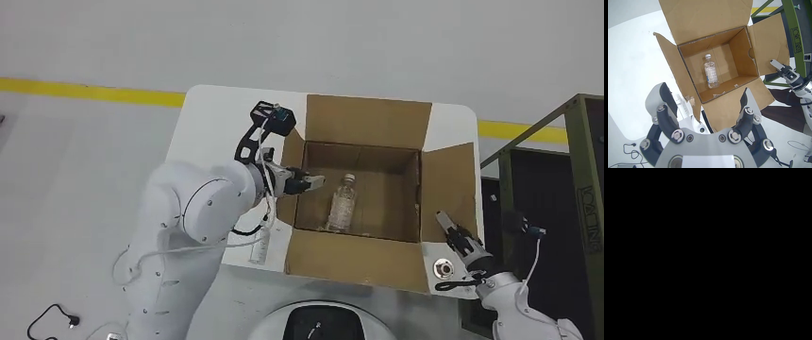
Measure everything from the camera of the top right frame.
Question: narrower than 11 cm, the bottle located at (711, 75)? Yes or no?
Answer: yes

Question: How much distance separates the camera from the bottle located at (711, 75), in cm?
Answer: 41.1 cm, roughly.

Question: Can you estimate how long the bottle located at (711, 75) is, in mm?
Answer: I'd put the bottle located at (711, 75) at 181 mm.

